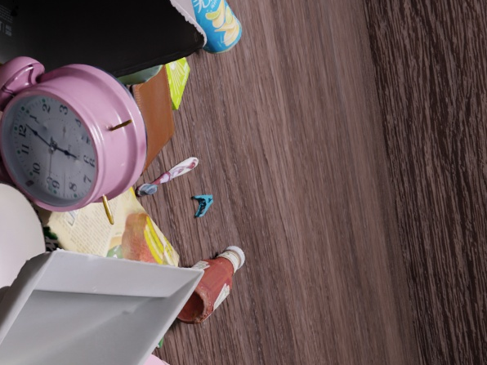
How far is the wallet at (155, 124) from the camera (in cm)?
90.1
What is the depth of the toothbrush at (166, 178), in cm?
97.7
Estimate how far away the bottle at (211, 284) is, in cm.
100.6
